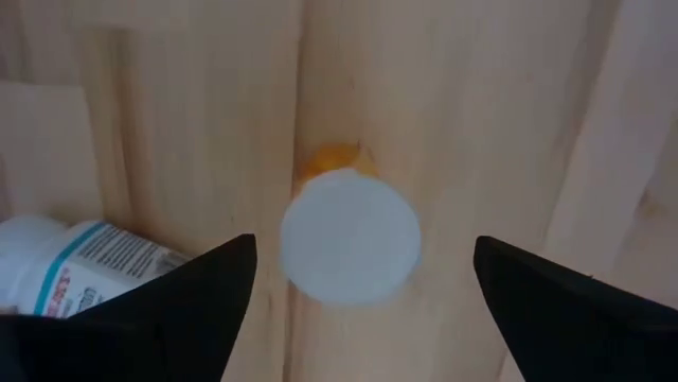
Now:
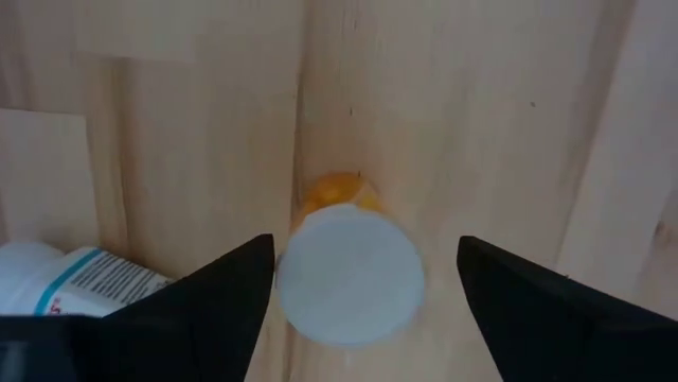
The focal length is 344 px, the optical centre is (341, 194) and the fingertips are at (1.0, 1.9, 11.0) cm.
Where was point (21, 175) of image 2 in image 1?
[22, 149]
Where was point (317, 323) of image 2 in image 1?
[316, 282]
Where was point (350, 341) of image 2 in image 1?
[347, 301]
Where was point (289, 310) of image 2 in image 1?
[290, 270]
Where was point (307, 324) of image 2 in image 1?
[307, 283]
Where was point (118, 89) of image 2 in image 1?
[116, 60]
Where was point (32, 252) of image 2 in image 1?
[35, 227]
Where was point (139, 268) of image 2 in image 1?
[142, 241]
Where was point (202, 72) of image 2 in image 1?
[201, 42]
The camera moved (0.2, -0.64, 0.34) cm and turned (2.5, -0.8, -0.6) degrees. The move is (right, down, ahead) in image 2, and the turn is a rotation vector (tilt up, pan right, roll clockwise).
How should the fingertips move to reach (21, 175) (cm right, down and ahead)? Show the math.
Match in image 1: (22, 149)
Lens distortion: small
Corrected for the turn = (22, 149) rotated by (-2.5, 0.8, 0.6) degrees = (33, 161)
Disparity in y = 161 - 175 = -14 px
Pixels from centre = 161 - 194 = -33 px
Depth = (focal length * move down - pixels from centre * move ahead) / disparity = (344 * (-0.64) - (-33) * 0.34) / (-14) = (-220.16 - (-11.22)) / (-14) = -208.94 / (-14) = 14.9 cm
Right of the camera = (x - centre x) * depth / focal length = (21 - 341) * 14.9 / 344 = -13.9 cm
Down from the camera = (y - centre y) * depth / focal length = (175 - 194) * 14.9 / 344 = -0.8 cm
From the fingertips = (right, down, depth) - fingertips = (-13.9, -0.8, 14.9) - (1.0, 1.9, 11.0) = (-14.9, -2.7, 3.9) cm
Would closing now pinch that exact spot? no
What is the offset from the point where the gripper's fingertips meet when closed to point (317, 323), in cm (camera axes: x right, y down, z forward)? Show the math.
Match in image 1: (316, 282)
Lens distortion: small
Corrected for the turn = (316, 282) rotated by (-2.5, 0.8, 0.6) degrees = (320, 298)
Disparity in y = 298 - 323 = -25 px
Pixels from centre = 298 - 194 = 104 px
Depth = (focal length * move down - pixels from centre * move ahead) / disparity = (344 * (-0.64) - 104 * 0.34) / (-25) = (-220.16 - 35.36) / (-25) = -255.52 / (-25) = 10.2 cm
Right of the camera = (x - centre x) * depth / focal length = (317 - 341) * 10.2 / 344 = -0.7 cm
Down from the camera = (y - centre y) * depth / focal length = (323 - 194) * 10.2 / 344 = 3.8 cm
From the fingertips = (right, down, depth) - fingertips = (-0.7, 3.8, 10.2) - (1.0, 1.9, 11.0) = (-1.7, 1.9, -0.8) cm
Would closing now pinch that exact spot? maybe
